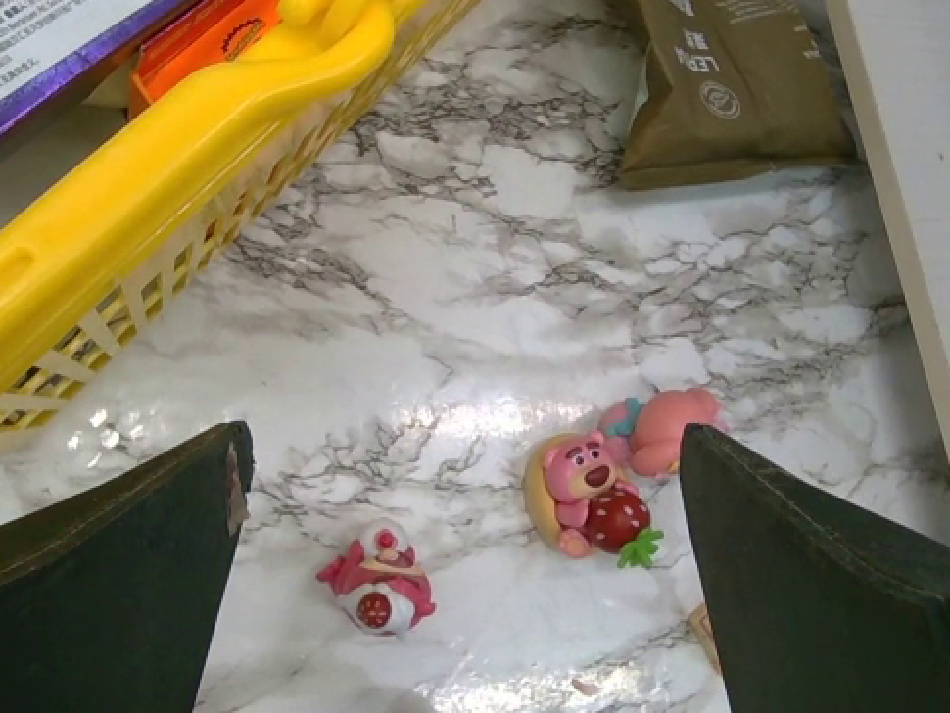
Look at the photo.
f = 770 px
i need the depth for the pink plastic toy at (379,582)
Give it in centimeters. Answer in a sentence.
The pink plastic toy at (379,582) has a depth from the camera of 30.8cm.
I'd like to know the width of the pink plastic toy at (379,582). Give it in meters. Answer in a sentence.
The true width of the pink plastic toy at (379,582) is 0.036m.
